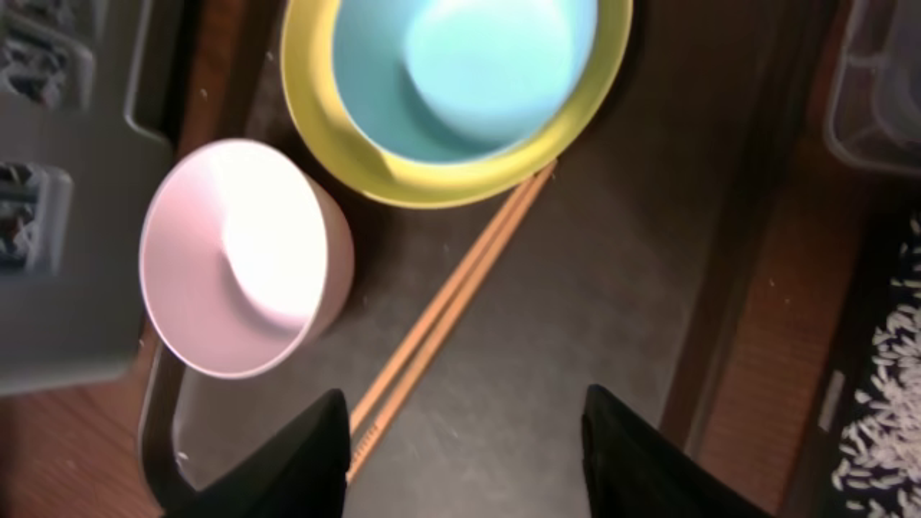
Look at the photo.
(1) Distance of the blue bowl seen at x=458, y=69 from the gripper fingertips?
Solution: ~19.9 cm.
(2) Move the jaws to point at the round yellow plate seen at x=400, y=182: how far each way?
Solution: 3.1 cm left and 0.4 cm up.
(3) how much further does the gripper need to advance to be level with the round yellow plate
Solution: ~17.1 cm.
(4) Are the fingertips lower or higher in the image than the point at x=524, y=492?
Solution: Higher.
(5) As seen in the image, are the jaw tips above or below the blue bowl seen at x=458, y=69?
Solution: Below.
